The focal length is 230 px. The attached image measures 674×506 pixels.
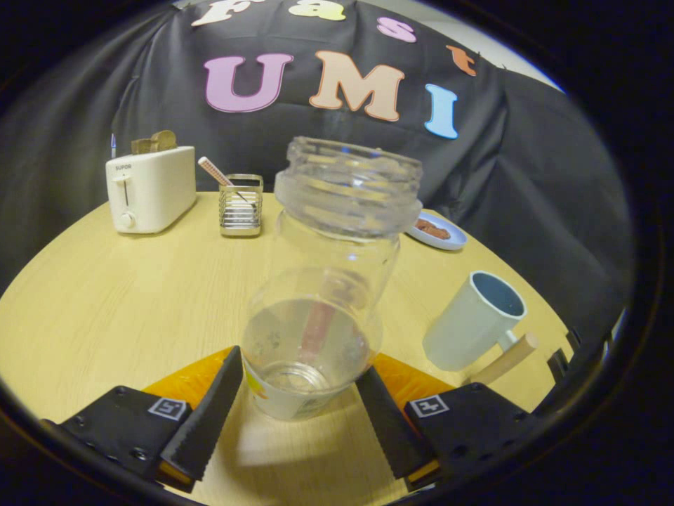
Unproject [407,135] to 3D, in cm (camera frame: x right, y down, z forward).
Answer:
(28.9, -51.2, 75.1)

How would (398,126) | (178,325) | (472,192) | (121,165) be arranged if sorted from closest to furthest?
1. (178,325)
2. (121,165)
3. (398,126)
4. (472,192)

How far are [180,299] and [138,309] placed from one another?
0.176ft

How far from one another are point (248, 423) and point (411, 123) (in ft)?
3.318

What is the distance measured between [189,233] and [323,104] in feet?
2.133

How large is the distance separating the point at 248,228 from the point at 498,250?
1.100 m

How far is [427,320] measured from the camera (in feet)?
0.861

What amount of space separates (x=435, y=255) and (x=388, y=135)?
1.874ft

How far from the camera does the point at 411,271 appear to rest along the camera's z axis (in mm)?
371

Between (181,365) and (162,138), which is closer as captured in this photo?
(181,365)

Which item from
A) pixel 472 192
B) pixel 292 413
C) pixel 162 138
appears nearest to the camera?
pixel 292 413

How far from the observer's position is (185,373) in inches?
3.33

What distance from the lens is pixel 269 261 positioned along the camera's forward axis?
31.7cm

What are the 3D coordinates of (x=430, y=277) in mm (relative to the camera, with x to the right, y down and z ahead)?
(158, 46, 364)

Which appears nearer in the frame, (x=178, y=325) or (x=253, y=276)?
(x=178, y=325)

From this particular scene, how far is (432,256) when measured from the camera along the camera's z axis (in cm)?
44.6

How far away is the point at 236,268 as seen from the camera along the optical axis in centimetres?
28.3

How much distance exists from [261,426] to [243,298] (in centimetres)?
16.1

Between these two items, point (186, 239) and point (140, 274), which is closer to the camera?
point (140, 274)

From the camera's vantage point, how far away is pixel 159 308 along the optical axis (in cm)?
18.4

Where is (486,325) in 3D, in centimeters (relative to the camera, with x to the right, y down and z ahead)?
(13.6, 7.0, 16.3)

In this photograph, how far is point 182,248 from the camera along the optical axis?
0.966ft

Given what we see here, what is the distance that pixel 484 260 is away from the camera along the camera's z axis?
497mm
